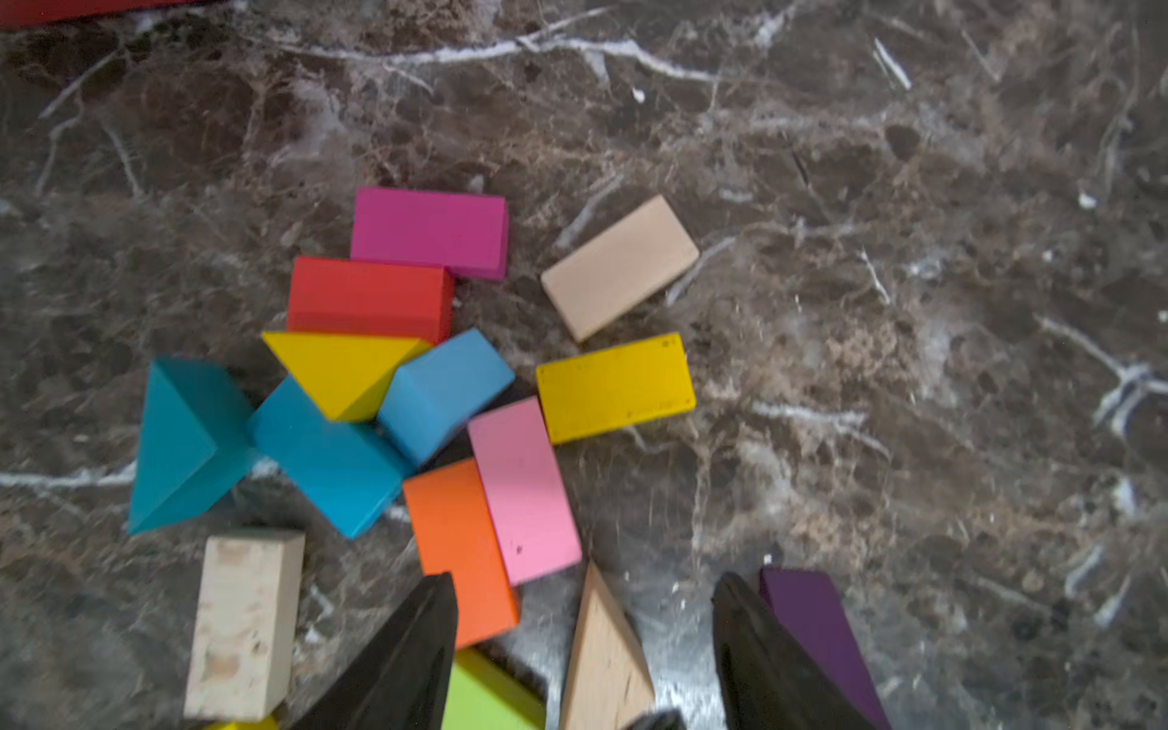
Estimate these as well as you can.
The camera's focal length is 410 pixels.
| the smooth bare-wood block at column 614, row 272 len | 6.0 cm |
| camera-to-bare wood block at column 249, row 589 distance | 15.1 cm |
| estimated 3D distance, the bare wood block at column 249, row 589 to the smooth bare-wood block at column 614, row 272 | 17.8 cm |
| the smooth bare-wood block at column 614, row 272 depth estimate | 16.4 cm |
